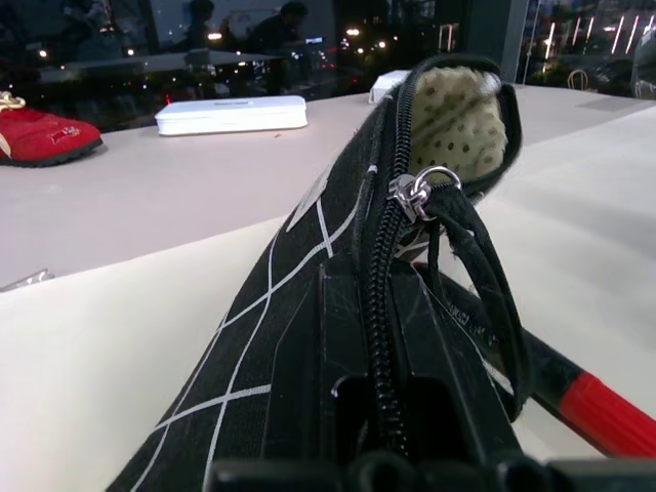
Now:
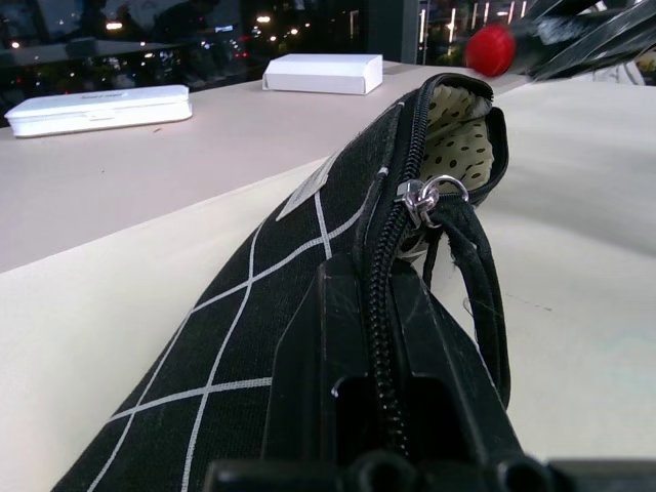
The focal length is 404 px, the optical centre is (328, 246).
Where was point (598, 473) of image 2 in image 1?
on the gripper
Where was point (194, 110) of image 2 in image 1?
[308, 119]
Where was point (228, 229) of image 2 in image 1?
hidden
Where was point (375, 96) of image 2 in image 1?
hidden
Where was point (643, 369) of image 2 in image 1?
out of view
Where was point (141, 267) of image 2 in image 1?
hidden
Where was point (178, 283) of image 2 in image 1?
hidden
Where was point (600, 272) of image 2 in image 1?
out of view
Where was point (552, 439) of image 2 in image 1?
out of view
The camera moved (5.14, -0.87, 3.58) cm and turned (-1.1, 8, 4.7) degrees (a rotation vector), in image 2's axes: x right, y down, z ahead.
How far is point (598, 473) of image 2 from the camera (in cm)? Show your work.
Match in image 1: it moves with the camera, so can't triangulate
Depth by eye ≈ 4.5 cm
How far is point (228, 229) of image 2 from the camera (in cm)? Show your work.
Match in image 1: hidden, so can't triangulate
Depth by eye ≈ 25.3 cm
